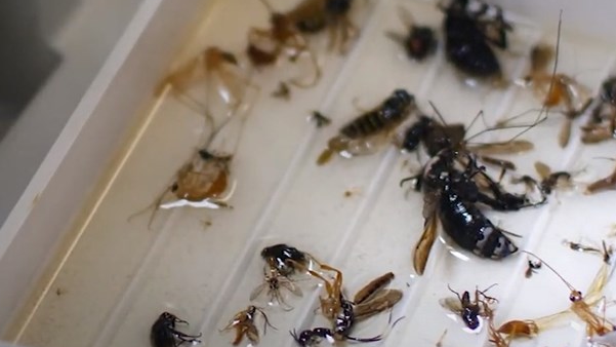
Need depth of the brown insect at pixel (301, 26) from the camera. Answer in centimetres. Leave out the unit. 33.1
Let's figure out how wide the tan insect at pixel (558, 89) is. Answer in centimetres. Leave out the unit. 0.6
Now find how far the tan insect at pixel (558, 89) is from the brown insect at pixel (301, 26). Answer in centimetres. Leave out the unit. 4.0
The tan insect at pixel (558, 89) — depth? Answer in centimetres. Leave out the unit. 32.1
